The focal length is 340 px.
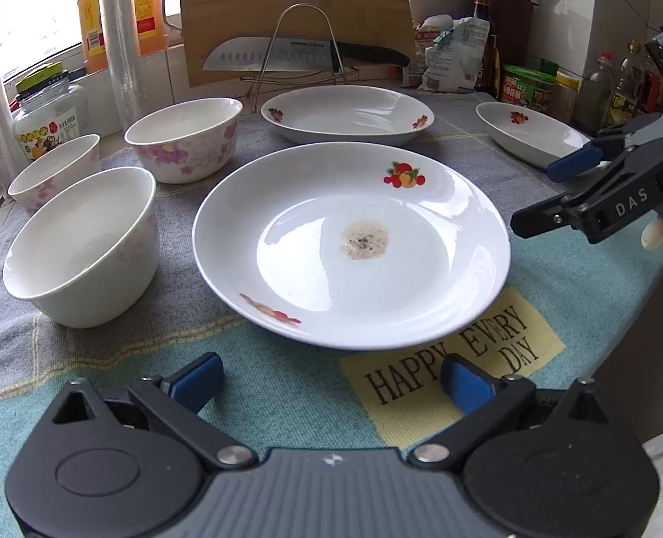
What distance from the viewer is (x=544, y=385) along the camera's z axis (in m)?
0.137

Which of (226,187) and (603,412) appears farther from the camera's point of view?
(226,187)

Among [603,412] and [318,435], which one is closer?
[603,412]

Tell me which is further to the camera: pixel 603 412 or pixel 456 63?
pixel 456 63

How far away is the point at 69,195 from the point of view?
6.81 inches

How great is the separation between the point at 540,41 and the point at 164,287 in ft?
2.547

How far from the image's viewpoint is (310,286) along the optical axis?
0.179 m

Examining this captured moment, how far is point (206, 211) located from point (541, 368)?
20.7cm

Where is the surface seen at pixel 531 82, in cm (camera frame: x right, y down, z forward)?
(34.0, -32.0, 43.0)

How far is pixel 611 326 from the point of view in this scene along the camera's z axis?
161 millimetres

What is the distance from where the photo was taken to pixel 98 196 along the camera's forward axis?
183mm

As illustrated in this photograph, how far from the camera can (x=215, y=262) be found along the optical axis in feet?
0.534

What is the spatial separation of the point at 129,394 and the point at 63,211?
0.545 feet

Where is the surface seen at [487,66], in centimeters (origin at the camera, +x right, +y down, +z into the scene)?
(28.8, -37.7, 48.6)

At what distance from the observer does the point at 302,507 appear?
0.045m

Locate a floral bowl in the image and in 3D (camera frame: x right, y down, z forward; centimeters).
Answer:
(186, 139), at (-10.8, -9.7, 22.1)

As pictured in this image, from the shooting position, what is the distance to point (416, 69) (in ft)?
1.637

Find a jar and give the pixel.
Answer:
(49, 119)

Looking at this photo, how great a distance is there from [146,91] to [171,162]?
0.931 ft
